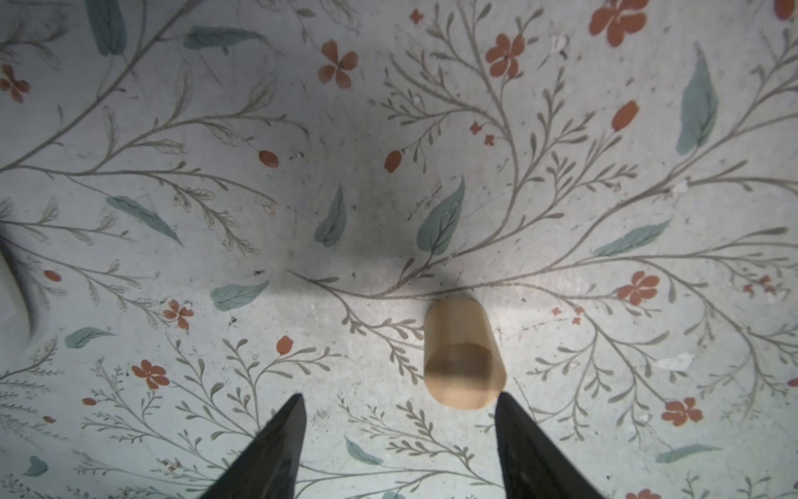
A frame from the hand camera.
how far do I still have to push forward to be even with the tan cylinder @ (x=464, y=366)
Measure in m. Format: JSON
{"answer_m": 0.012}
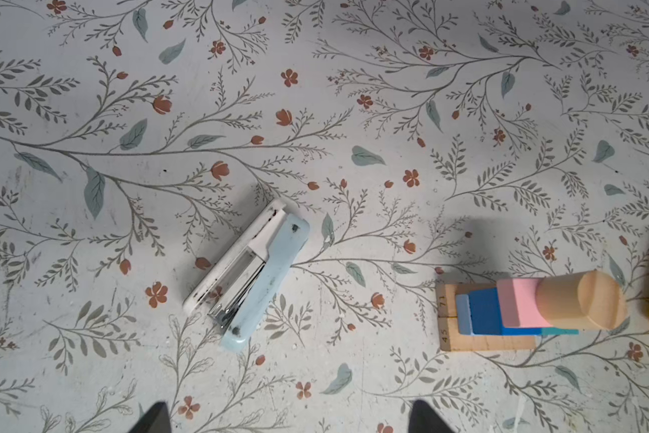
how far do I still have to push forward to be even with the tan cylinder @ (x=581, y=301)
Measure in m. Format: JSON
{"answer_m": 0.087}
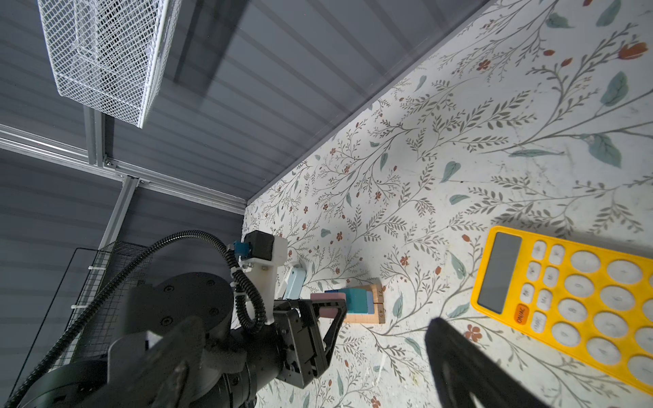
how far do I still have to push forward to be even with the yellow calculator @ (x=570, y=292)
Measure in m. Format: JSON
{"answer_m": 0.074}
